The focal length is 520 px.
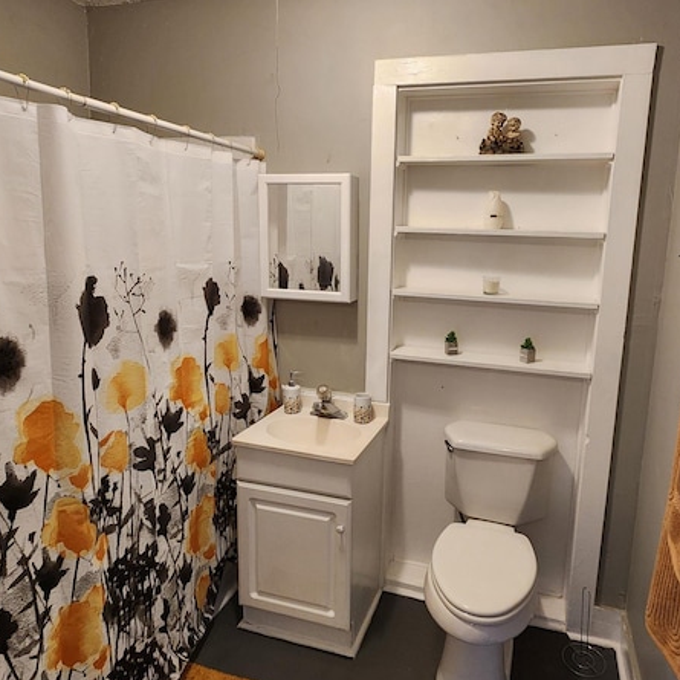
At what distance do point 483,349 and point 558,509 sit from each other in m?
0.71

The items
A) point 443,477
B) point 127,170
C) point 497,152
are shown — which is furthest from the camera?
point 443,477

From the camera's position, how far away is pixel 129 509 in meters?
1.64

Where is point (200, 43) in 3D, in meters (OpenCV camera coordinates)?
(-0.57, -1.23, 2.13)

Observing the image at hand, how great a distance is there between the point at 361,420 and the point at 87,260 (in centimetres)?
115

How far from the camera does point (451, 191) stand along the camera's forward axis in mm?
1998

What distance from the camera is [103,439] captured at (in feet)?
4.95

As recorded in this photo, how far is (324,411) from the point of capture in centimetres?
214

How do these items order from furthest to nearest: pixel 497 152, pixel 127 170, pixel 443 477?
pixel 443 477 > pixel 497 152 > pixel 127 170

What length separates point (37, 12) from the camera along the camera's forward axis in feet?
6.76

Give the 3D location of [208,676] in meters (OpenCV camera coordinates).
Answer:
(-0.45, 1.17, 1.90)

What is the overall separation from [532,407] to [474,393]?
0.23 metres

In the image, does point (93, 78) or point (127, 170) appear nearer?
point (127, 170)

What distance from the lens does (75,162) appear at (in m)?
1.33

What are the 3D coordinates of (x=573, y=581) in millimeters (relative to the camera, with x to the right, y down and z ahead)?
(913, 934, 1997)

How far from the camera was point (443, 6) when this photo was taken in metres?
1.80

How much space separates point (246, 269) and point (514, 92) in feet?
4.01

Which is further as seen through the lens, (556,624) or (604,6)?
(556,624)

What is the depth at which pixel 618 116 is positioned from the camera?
1665mm

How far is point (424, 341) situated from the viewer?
84.6 inches

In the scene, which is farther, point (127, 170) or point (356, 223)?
point (356, 223)

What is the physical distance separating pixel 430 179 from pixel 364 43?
564mm

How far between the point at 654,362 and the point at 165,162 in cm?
177
